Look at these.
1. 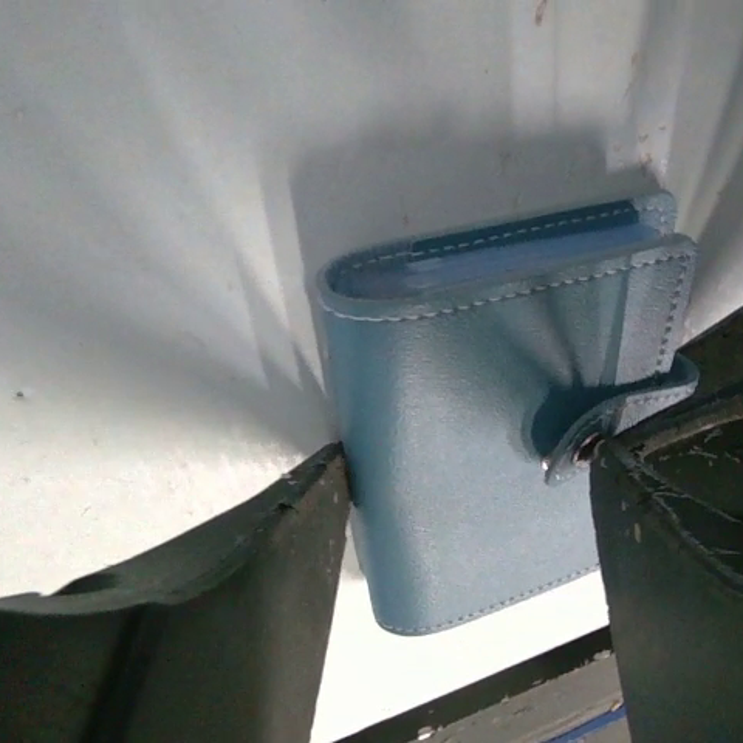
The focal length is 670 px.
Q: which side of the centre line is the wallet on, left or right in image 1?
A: right
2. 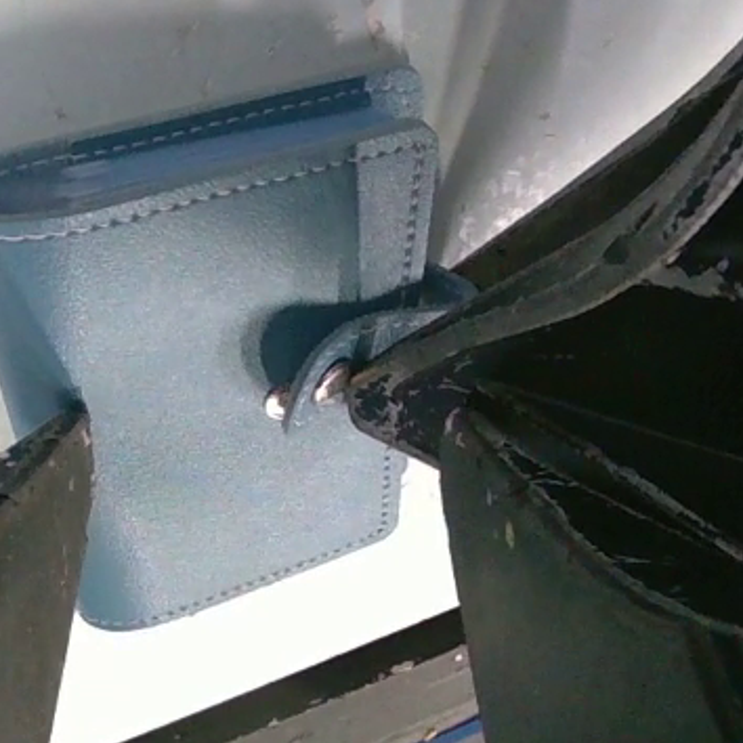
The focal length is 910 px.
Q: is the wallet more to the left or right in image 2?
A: left
